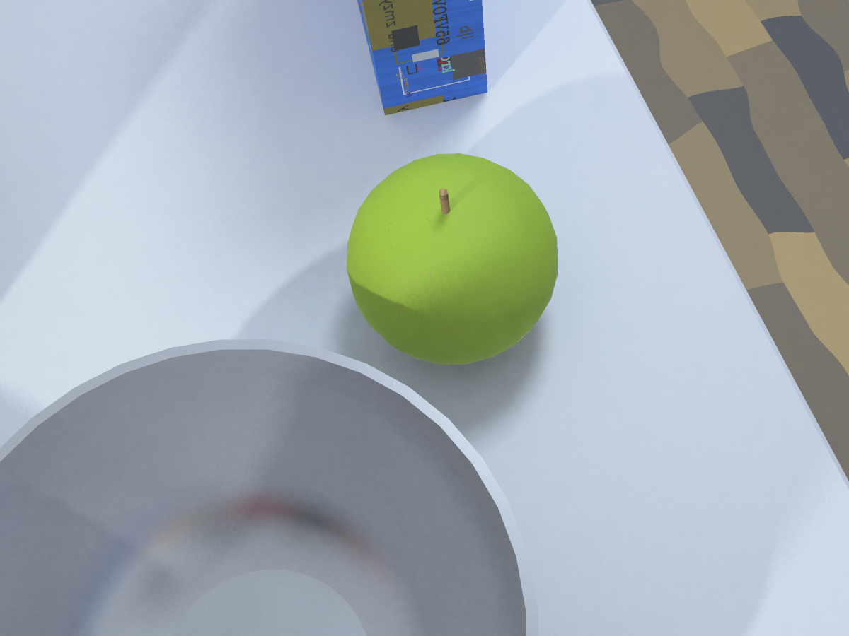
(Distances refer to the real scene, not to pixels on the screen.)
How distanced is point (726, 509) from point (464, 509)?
0.089 meters

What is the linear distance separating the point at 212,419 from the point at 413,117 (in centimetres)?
14.3

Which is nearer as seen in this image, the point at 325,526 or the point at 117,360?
the point at 325,526

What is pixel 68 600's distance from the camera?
14.06 inches

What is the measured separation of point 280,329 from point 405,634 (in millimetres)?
111

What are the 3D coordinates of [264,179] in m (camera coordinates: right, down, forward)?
(-0.056, -0.049, 0.438)

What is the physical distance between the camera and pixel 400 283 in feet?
1.174

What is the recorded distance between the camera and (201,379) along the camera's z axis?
34.8cm

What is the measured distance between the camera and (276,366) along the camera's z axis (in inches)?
13.48

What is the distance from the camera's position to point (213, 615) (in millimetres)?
369

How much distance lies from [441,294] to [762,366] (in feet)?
0.364

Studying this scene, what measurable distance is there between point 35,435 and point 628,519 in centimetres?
17.3

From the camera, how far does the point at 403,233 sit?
358 mm

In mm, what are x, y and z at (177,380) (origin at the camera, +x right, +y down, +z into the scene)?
(-69, 17, 346)

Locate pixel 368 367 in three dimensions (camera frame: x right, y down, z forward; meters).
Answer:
(-0.015, 0.013, 0.331)

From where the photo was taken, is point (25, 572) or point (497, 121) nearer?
point (25, 572)

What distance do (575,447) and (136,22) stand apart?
23.5cm

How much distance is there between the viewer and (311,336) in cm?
41.1

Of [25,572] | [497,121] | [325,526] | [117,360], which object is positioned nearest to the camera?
[25,572]

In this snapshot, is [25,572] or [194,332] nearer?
[25,572]

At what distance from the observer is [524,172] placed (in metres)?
0.431

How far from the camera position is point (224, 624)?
14.49 inches

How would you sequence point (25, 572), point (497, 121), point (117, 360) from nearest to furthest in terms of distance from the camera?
point (25, 572) < point (117, 360) < point (497, 121)
